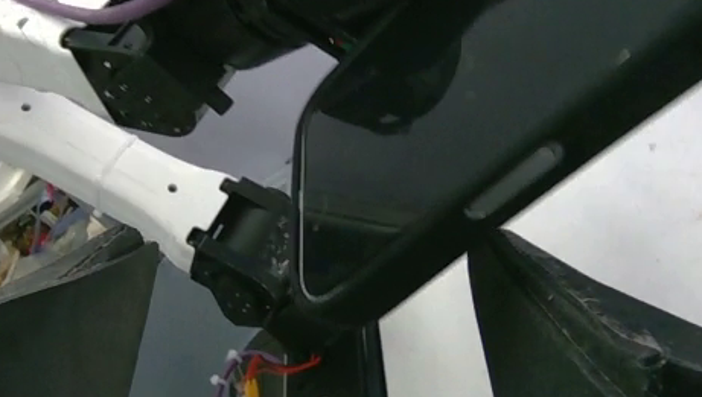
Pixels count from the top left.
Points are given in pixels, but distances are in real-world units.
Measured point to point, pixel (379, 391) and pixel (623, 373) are 42.5 centimetres apart.
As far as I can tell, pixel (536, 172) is 10.2 centimetres from the camera.
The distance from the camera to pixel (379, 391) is 48.9 centimetres.
